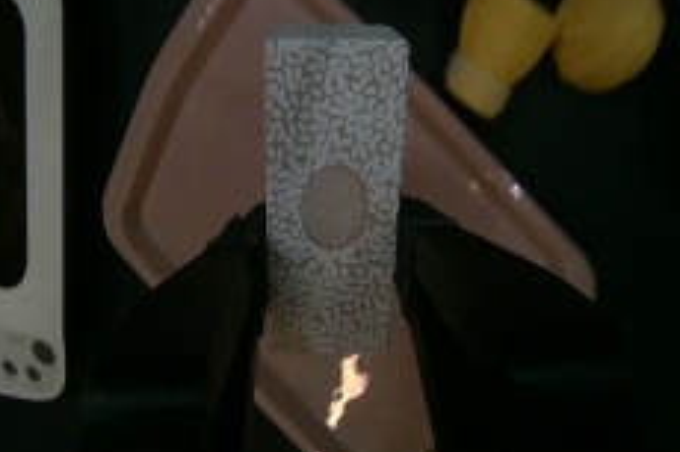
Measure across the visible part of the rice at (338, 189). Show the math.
Physical size: about 3.4 cm
Opposite edges: (267, 189), (397, 189)
Size in pixels = 397 - 267 = 130 px
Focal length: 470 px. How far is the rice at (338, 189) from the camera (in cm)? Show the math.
Depth = focal length * physical size / size in pixels = 470 * 3.4 / 130 = 12.3 cm
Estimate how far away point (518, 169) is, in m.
0.223
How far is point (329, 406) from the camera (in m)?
0.257
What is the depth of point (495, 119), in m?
0.223
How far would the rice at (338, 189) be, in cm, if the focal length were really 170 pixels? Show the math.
Depth = focal length * physical size / size in pixels = 170 * 3.4 / 130 = 4.4 cm
